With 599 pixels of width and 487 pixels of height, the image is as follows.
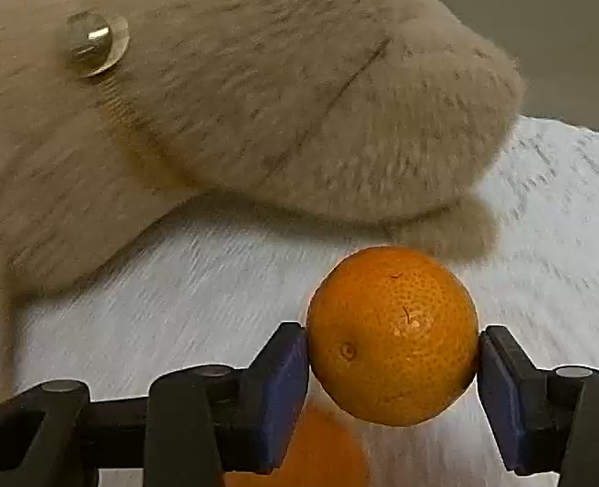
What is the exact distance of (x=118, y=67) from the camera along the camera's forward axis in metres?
0.192

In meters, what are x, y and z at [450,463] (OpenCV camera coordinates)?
(0.045, 0.068, 0.200)

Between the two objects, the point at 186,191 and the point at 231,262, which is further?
the point at 231,262

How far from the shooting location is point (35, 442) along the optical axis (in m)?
0.077

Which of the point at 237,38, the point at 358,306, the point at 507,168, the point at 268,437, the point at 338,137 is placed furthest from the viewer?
the point at 507,168

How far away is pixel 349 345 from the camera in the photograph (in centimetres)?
12.9

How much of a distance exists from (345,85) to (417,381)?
0.100 metres

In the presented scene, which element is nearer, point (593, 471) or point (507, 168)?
point (593, 471)

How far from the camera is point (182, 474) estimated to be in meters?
0.072

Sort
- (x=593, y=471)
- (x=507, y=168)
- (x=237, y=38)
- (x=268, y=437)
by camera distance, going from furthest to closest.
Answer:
1. (x=507, y=168)
2. (x=237, y=38)
3. (x=268, y=437)
4. (x=593, y=471)

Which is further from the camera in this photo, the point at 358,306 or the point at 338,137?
the point at 338,137

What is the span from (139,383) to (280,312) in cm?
5.7

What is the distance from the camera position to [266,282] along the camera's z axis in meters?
0.250

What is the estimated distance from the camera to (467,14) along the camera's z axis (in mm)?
1139

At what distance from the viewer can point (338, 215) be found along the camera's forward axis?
22.7cm

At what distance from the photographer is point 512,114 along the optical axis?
19.7cm

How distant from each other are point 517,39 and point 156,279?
3.238 ft

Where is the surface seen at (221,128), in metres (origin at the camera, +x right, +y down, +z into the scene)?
(-0.023, -0.033, 0.196)

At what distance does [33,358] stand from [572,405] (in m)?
0.211

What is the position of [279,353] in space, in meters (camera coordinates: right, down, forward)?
(-0.004, 0.019, 0.118)

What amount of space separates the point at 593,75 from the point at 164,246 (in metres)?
0.940

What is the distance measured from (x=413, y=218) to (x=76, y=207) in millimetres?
114

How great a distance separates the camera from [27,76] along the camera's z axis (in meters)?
0.188
